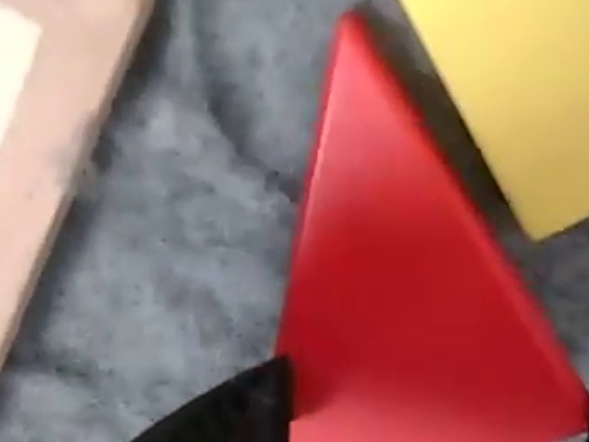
I'm trying to figure out if the surface at (367,200) or the surface at (93,432) is closer to the camera. Which? Answer: the surface at (367,200)
Which one is closer to the lens, the surface at (142,215) or the surface at (501,58), in this image? Answer: the surface at (501,58)
What is the depth value of the surface at (335,45)? Answer: 9.8 cm
